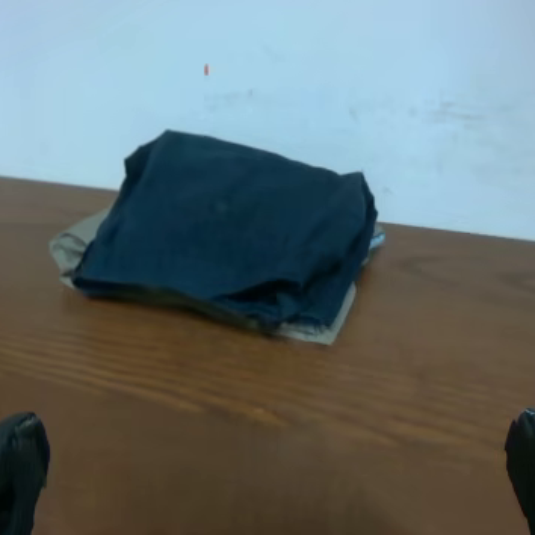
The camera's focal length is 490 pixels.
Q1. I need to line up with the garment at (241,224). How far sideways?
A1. 1.4 inches to the left.

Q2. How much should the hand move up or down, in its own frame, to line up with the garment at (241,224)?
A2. 3.6 inches down.

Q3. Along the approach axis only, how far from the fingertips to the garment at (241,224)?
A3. ~13.5 inches.

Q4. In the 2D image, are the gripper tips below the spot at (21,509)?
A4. No.

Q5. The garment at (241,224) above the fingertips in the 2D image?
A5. Yes.

